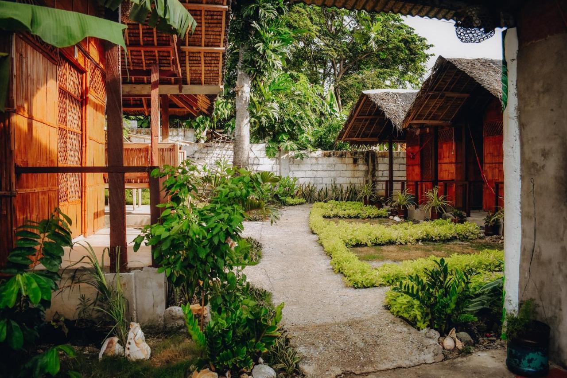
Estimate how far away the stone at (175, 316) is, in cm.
375.0
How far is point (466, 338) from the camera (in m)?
3.44
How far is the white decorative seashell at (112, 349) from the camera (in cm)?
322.1
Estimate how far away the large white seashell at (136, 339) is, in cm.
319.1
